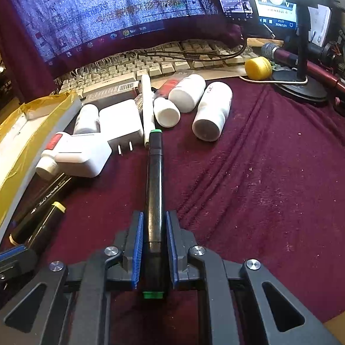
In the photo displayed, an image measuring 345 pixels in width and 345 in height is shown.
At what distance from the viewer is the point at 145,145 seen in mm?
182

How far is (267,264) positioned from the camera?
97mm

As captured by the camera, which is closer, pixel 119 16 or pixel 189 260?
pixel 189 260

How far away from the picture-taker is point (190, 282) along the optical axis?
6.6 cm

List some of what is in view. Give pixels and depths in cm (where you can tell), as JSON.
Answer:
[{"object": "keyboard", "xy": [162, 61], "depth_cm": 29.7}, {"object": "adapter", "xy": [121, 123], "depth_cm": 18.2}, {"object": "microphone", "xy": [306, 64]}, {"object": "yellow ball", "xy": [257, 68], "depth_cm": 23.4}]

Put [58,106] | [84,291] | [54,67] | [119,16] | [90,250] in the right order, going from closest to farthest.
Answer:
1. [84,291]
2. [90,250]
3. [58,106]
4. [119,16]
5. [54,67]

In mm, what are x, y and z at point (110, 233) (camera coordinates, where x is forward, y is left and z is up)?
(130, 48, -49)

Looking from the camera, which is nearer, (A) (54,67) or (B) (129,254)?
(B) (129,254)

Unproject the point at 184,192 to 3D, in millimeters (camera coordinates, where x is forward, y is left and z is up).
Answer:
(145, -9, -16)

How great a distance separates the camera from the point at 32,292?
42 mm

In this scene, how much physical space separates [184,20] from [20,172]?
1.317 feet

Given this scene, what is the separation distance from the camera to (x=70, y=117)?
0.254 metres

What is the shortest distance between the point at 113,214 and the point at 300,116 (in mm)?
241

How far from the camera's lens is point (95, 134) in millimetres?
158

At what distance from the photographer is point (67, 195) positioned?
164 millimetres

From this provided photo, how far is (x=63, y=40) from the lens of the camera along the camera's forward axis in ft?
0.861

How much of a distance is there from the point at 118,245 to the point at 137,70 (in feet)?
1.026

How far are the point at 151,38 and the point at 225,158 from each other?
32.9cm
